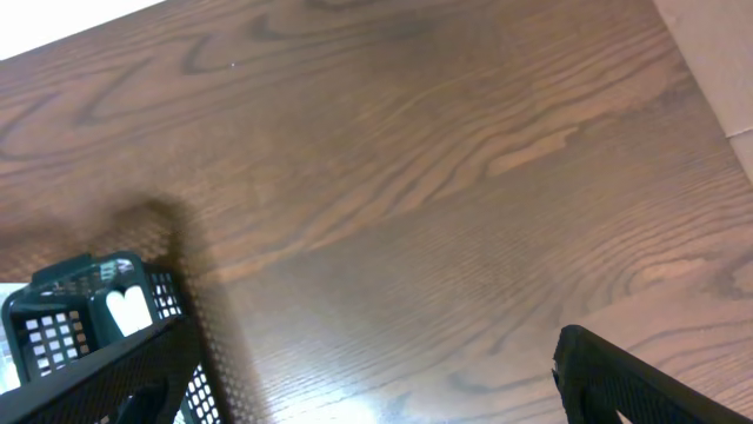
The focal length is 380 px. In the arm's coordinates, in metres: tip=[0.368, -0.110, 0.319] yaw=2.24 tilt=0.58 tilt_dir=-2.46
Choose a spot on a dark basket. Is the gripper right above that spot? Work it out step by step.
Dark basket: at (59, 322)
Spot straight below the gripper: (376, 288)
Error right in the picture ≈ -0.316 m
Error up in the picture ≈ -0.033 m
Picture right, in the arm's axes = (cos(yaw), sin(yaw)) = (cos(2.24), sin(2.24)) = (-0.620, 0.784)
Picture up, in the arm's axes = (-sin(yaw), cos(yaw)) = (-0.784, -0.620)
Move = error right × picture right + error up × picture up = -0.316 × (-0.620, 0.784) + (-0.033) × (-0.784, -0.620) = (0.222, -0.227) m
Target = tip + move = (0.368, -0.110) + (0.222, -0.227) = (0.590, -0.337) m
Distance to move = √(0.222² + (-0.227)²) = 0.318 m
Lined up (within 0.02 m)? 0.318 ≥ 0.02, so no
